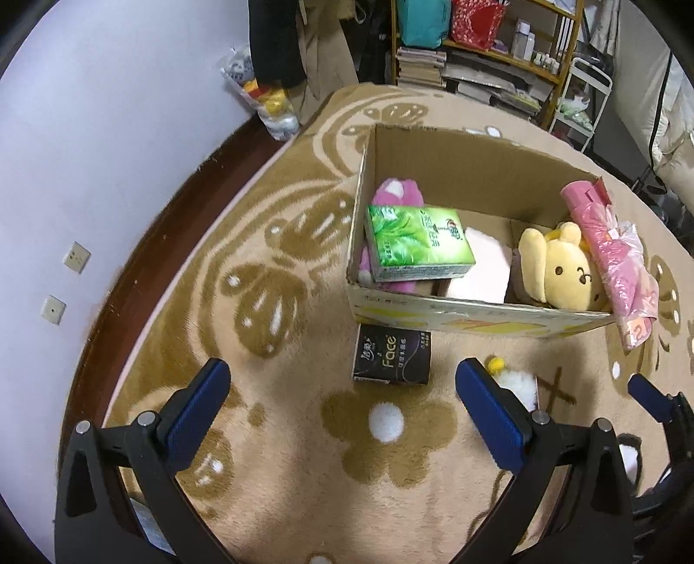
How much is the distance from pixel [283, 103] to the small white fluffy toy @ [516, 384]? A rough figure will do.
Around 44 inches

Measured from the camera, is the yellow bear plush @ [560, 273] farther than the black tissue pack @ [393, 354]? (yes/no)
No

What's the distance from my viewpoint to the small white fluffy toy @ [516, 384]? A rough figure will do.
Around 7 inches

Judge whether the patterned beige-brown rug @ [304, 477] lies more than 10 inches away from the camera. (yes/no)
No

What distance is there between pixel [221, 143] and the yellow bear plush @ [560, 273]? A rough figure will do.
Around 48 inches

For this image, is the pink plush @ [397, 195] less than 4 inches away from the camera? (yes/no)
No

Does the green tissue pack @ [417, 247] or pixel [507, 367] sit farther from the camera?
Pixel [507, 367]

